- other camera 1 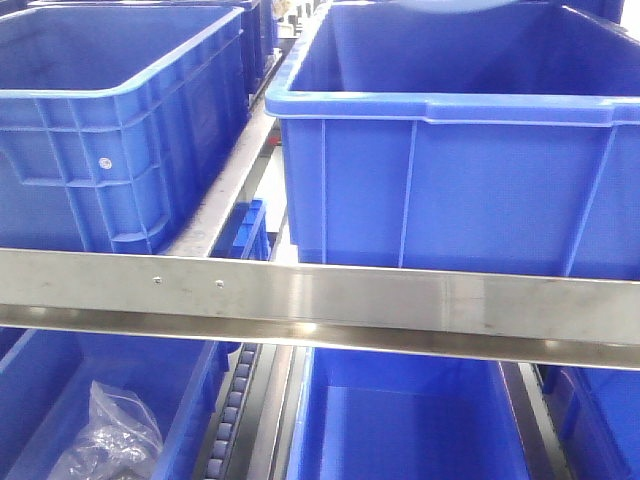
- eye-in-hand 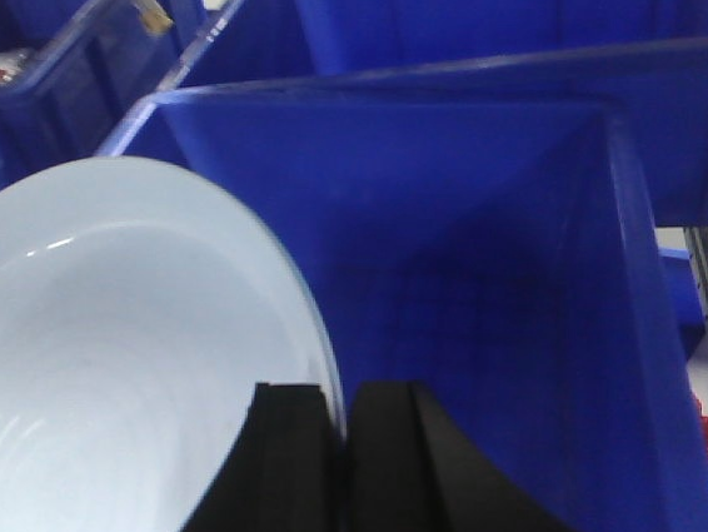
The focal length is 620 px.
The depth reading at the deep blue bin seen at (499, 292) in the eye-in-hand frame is 21.0in.
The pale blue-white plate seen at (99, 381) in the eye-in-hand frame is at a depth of 6.4in.
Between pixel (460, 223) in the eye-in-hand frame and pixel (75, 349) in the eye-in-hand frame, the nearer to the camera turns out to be pixel (75, 349) in the eye-in-hand frame.
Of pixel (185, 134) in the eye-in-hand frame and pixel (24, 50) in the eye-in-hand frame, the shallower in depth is pixel (185, 134) in the eye-in-hand frame.
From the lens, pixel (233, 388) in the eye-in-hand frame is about 6.0in away.
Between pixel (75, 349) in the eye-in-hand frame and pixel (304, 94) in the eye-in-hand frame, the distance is 13.7in.
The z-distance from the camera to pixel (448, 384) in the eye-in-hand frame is 18.8in.
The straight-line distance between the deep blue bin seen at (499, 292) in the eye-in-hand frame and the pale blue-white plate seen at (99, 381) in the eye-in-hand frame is 16.5in.
